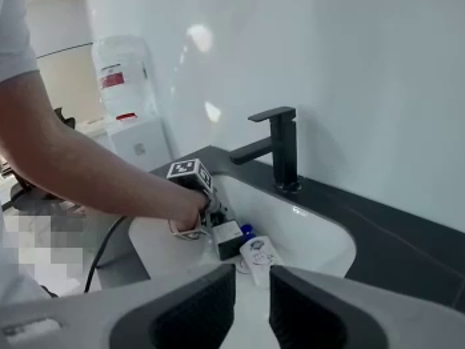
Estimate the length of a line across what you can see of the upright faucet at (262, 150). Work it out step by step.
True span ≈ 14.4 cm
Edge pixels: (232, 151), (296, 149)
Span in the image = √((296 - 232)² + (151 - 149)²) = 64 px
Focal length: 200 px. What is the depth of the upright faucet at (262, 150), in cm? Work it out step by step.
Distance from the camera = focal length × true span / span in the image = 200 × 14.4 / 64 = 45.0 cm
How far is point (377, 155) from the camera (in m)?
0.359
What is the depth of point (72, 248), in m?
1.251
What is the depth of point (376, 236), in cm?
31.2
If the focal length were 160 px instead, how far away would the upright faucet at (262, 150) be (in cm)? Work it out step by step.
Distance from the camera = focal length × true span / span in the image = 160 × 14.4 / 64 = 36.0 cm
